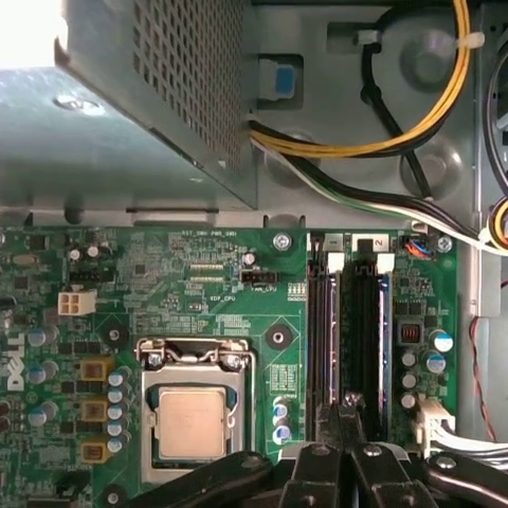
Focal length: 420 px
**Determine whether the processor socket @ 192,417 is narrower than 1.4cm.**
No.

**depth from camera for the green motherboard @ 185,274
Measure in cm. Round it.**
19cm.

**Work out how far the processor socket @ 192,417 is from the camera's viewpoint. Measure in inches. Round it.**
7in.

